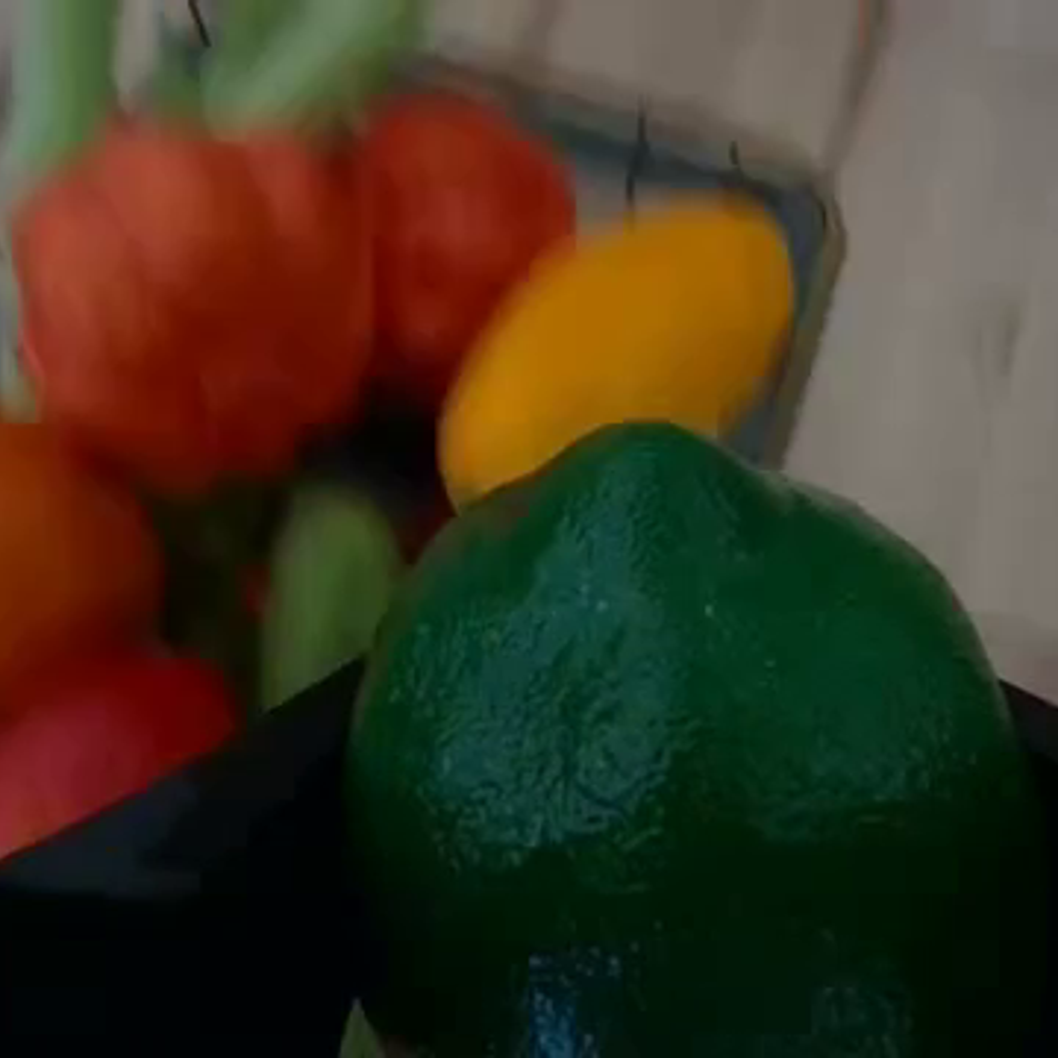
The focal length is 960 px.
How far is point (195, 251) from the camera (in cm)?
17.7
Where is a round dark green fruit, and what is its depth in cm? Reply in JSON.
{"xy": [680, 747], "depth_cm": 6.9}
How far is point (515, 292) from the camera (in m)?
0.224
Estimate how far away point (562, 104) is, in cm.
39.1
